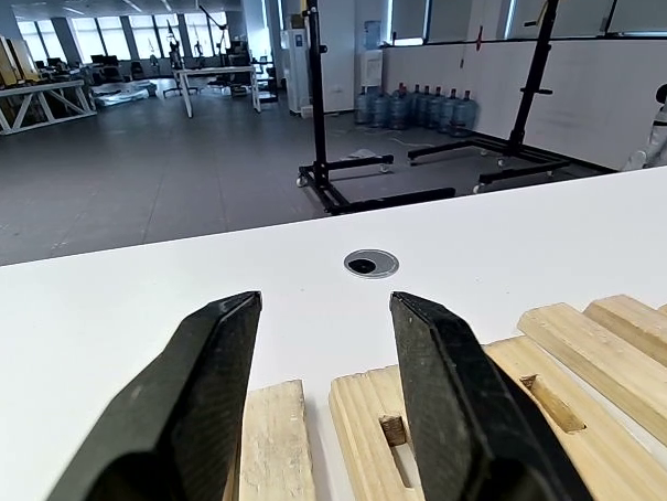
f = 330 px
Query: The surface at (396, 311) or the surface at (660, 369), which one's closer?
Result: The surface at (396, 311)
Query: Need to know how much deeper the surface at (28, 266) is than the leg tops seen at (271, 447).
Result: 8.0 inches
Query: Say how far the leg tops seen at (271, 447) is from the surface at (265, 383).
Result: 2.5 inches
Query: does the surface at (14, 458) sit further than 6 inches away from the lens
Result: Yes
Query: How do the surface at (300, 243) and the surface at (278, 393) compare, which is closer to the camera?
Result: The surface at (278, 393)
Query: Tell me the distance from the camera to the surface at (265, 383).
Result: 9.0 inches
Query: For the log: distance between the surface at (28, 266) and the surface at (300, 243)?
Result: 12.0 inches
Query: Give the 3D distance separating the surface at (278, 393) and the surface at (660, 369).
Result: 9.1 inches
